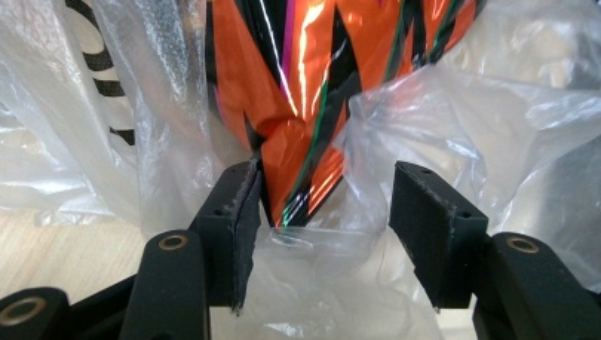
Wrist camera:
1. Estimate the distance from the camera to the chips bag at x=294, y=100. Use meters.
Looks like 0.088 metres.
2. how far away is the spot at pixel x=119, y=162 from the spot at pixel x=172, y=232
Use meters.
roughly 0.093 metres
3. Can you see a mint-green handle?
No.
